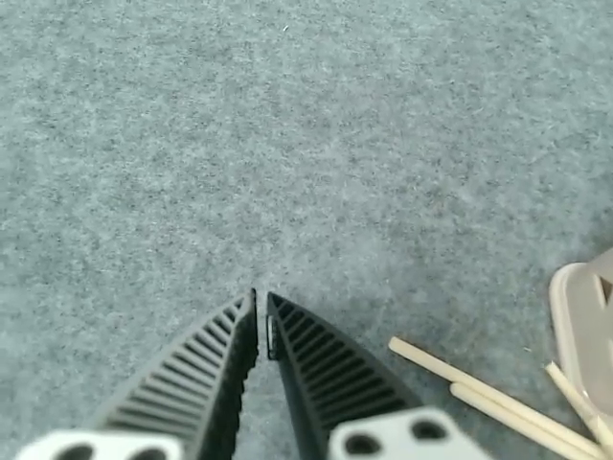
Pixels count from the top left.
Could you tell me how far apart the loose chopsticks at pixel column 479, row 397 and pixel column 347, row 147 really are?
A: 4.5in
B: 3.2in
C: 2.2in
A
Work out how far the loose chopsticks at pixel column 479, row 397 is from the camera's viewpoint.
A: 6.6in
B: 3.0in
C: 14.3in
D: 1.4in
A
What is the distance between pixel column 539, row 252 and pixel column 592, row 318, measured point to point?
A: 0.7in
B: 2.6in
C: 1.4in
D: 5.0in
C
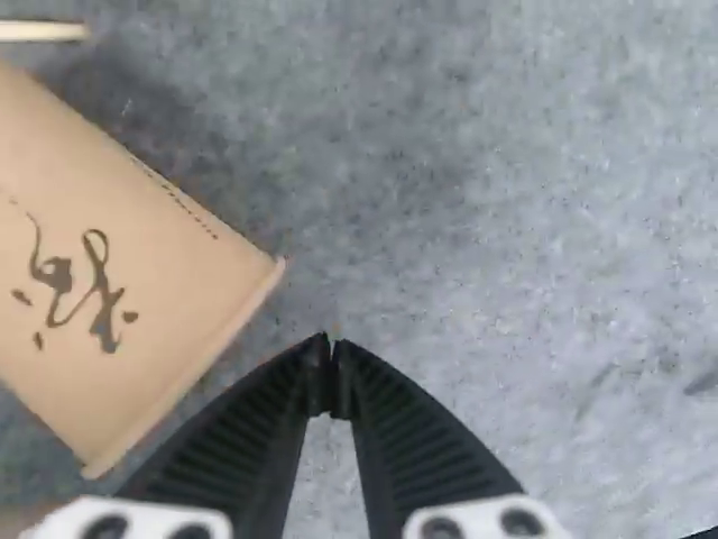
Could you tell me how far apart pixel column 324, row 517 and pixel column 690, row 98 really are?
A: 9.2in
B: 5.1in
A
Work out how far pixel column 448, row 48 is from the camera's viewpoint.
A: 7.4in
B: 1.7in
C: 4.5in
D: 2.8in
A
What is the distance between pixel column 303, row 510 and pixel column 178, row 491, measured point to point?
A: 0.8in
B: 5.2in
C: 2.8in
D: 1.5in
B
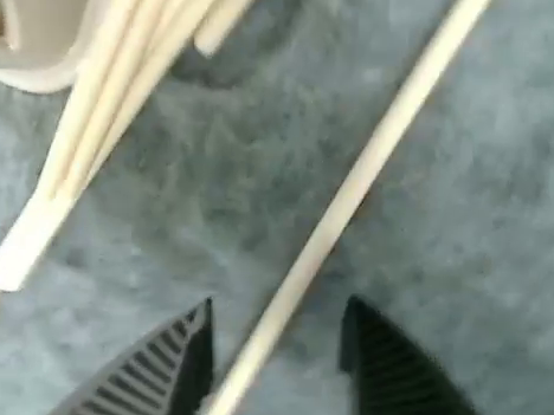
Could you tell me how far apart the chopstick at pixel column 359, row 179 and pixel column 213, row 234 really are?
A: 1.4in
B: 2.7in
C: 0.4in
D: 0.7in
A
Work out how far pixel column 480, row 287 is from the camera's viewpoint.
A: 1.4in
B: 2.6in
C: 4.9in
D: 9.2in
C
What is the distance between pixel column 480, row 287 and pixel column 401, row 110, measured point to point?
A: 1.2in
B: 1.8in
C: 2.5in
B
